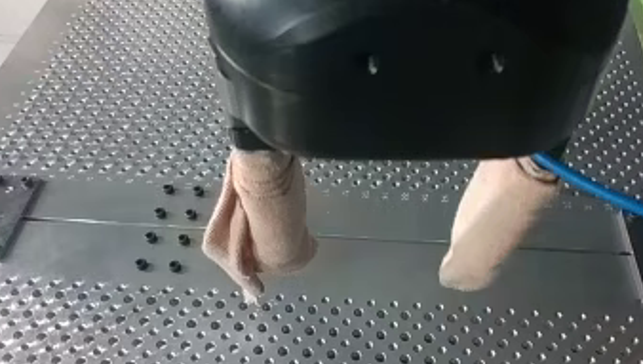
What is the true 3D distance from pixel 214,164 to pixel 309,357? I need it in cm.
23.7 cm.
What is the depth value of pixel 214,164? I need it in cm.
61.2 cm.
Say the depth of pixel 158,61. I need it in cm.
73.1 cm.
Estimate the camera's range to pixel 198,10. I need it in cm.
80.6 cm.
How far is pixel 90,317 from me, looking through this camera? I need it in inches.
19.5 in.
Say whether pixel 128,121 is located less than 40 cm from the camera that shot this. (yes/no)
No.
